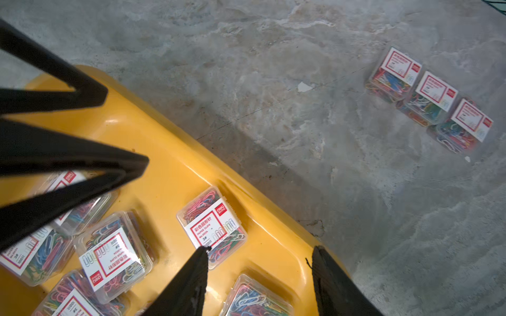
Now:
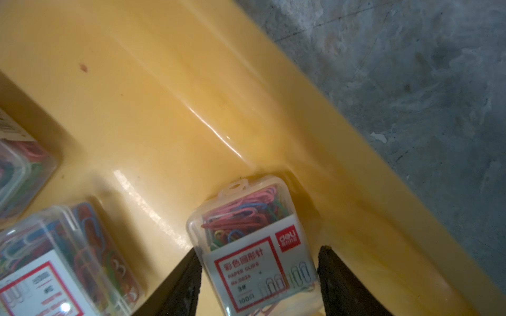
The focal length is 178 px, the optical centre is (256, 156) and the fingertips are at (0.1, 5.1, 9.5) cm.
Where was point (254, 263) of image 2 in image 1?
[208, 224]
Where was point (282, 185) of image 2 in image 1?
[215, 188]
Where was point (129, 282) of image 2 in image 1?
[150, 251]
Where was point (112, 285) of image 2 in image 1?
[145, 250]
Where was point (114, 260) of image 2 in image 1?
[143, 240]
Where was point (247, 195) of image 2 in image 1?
[202, 196]
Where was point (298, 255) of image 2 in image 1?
[227, 216]
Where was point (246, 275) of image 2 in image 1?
[205, 231]
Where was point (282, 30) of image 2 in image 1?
[222, 123]
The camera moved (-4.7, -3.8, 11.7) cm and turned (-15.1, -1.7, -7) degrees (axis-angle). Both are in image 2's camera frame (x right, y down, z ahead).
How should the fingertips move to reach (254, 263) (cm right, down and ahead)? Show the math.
In image 1: (208, 224)
Lens distortion: small
Corrected for the turn = (208, 224) rotated by (15.1, 1.7, 7) degrees = (212, 168)
Shift in y = 168 - 263 = -95 px
Pixels from centre = 168 - 156 = 12 px
Depth = (focal length * move down - pixels from centre * move ahead) / shift = (178 * (-3.8) - 12 * 11.7) / (-95) = (-676.4 - 140.4) / (-95) = -816.8 / (-95) = 8.6 cm
Right of the camera ~ -0.1 cm
Down from the camera ~ 4.8 cm
Offset = (right, down, depth) - fingertips = (-0.1, 4.8, 8.6) - (0.1, 5.1, 9.5) = (-0.2, -0.3, -0.9) cm
Between the fingers? yes
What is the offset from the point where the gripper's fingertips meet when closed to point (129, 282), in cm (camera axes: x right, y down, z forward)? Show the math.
In image 1: (150, 251)
Lens distortion: small
Corrected for the turn = (150, 251) rotated by (15.1, 1.7, 7) degrees = (159, 185)
Shift in y = 185 - 282 = -97 px
Pixels from centre = 185 - 156 = 29 px
Depth = (focal length * move down - pixels from centre * move ahead) / shift = (178 * (-3.8) - 29 * 11.7) / (-97) = (-676.4 - 339.3) / (-97) = -1015.7 / (-97) = 10.5 cm
Right of the camera ~ -7.6 cm
Down from the camera ~ 6.9 cm
Offset = (right, down, depth) - fingertips = (-7.6, 6.9, 10.5) - (0.1, 5.1, 9.5) = (-7.7, 1.8, 1.0) cm
Between the fingers? no
